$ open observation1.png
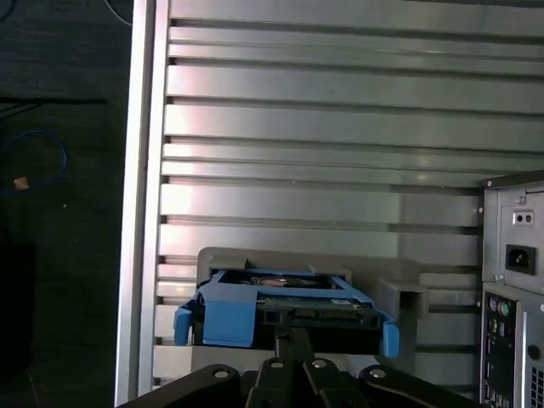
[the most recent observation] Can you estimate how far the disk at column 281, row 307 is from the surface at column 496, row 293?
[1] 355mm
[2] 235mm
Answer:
[2] 235mm
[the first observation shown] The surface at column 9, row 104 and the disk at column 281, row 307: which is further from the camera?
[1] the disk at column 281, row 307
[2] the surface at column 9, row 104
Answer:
[2] the surface at column 9, row 104
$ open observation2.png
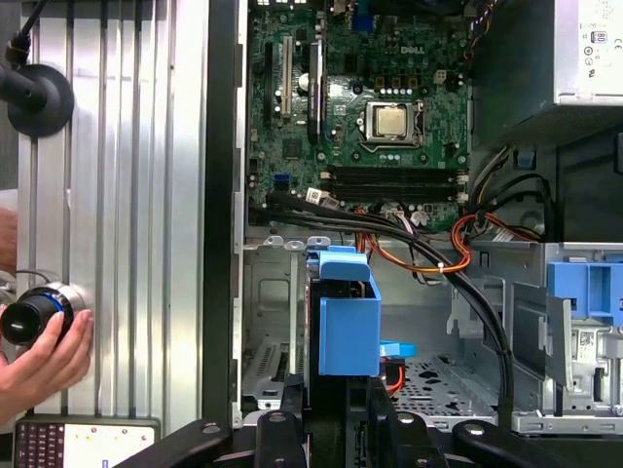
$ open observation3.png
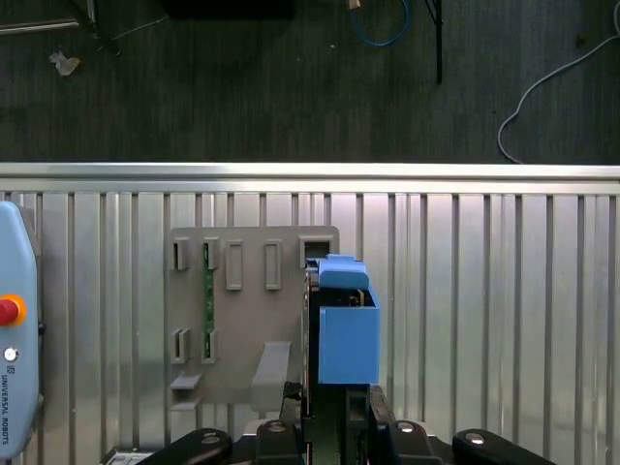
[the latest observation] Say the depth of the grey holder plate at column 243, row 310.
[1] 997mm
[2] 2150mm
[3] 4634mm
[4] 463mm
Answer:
[4] 463mm
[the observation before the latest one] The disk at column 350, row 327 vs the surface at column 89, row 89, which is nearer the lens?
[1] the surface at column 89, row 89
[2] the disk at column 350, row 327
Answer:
[2] the disk at column 350, row 327
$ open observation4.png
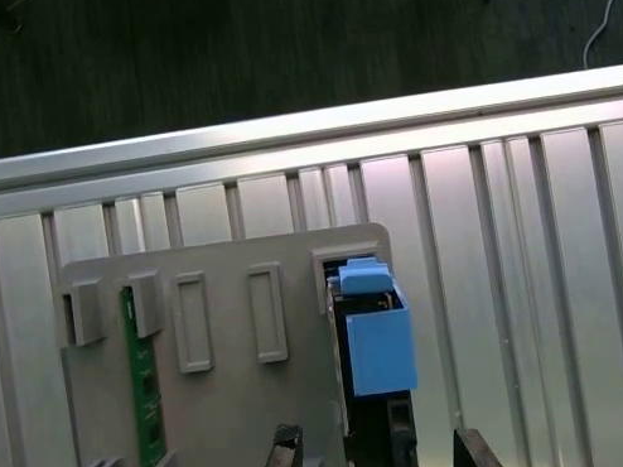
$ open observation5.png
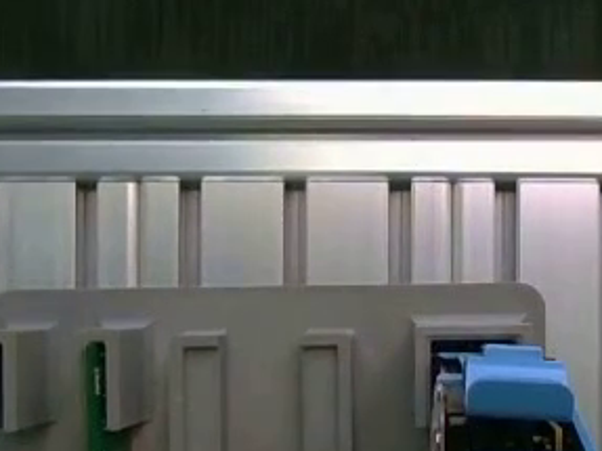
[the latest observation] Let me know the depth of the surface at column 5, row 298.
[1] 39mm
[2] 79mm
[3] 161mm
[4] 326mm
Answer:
[4] 326mm
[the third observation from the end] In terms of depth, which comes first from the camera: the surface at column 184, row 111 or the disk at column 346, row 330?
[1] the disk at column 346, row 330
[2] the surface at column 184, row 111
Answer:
[1] the disk at column 346, row 330
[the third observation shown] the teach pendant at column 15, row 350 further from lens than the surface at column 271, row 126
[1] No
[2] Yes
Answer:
[1] No
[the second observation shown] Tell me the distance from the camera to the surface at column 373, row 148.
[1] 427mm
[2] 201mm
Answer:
[1] 427mm
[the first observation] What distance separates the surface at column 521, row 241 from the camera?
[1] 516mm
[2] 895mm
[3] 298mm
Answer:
[3] 298mm
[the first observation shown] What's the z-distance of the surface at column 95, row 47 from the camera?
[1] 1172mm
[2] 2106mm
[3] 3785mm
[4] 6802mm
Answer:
[1] 1172mm
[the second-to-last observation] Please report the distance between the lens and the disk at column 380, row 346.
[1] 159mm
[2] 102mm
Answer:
[1] 159mm
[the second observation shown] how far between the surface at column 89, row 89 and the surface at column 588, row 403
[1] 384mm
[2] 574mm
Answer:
[2] 574mm
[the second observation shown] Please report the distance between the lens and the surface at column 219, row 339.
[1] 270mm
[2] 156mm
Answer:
[1] 270mm
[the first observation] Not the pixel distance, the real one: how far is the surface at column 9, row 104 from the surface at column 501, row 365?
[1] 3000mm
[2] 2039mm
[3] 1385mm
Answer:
[3] 1385mm
